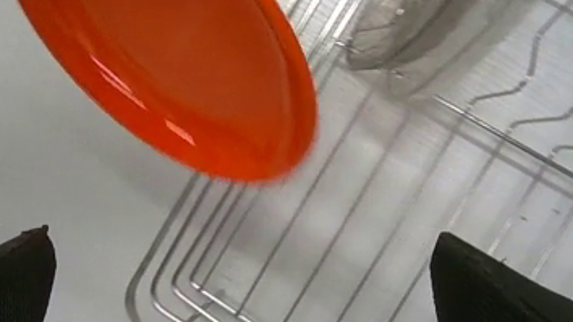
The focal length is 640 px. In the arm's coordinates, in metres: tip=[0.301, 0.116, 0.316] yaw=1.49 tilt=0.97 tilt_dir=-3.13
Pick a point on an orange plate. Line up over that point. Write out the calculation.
Orange plate: pixel (154, 12)
Spot straight below the gripper: (320, 228)
Gap right in the picture ~ -0.064 m
Gap up in the picture ~ 0.099 m
Picture right, in the arm's axes = (cos(yaw), sin(yaw)) = (cos(1.49), sin(1.49)) = (0.081, 0.997)
Picture up, in the arm's axes = (-sin(yaw), cos(yaw)) = (-0.997, 0.081)
Move = gap right * picture right + gap up * picture up = -0.064 * (0.081, 0.997) + 0.099 * (-0.997, 0.081) = (-0.104, -0.056) m
Goal = tip + move = (0.301, 0.116) + (-0.104, -0.056) = (0.197, 0.060) m
Distance to move = sqrt((-0.104)**2 + (-0.056)**2) = 0.118 m
Lined up before moving (within 0.02 m)? 0.118 >= 0.02, so no
